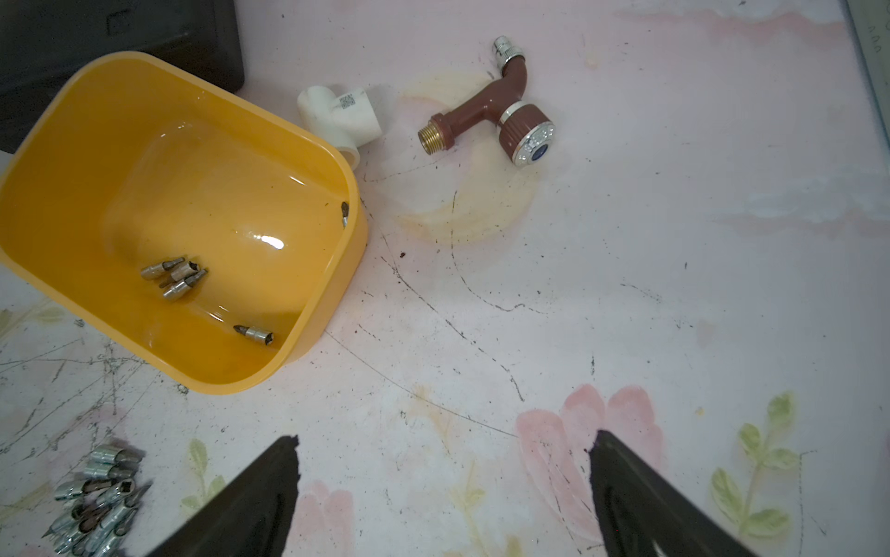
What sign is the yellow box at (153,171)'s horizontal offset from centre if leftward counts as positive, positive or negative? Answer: positive
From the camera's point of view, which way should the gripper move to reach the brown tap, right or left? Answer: right
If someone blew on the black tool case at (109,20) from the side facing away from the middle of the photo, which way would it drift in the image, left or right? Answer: right
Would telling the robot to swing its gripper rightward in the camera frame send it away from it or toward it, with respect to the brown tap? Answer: toward it
